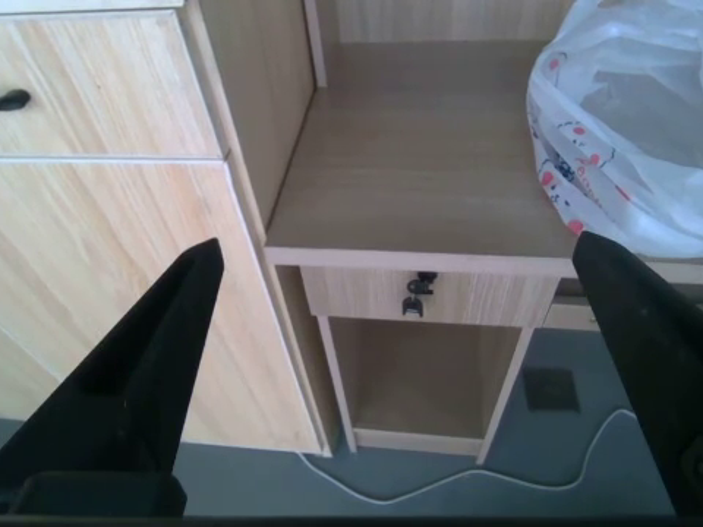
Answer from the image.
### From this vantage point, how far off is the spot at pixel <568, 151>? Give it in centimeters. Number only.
45.9

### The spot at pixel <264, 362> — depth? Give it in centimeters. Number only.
65.2

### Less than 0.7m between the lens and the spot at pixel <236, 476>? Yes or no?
No

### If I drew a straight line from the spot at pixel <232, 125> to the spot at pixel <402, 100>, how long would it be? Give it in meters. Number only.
0.294

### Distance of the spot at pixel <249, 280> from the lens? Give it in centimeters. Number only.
52.2

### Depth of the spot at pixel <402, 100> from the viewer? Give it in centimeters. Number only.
62.1

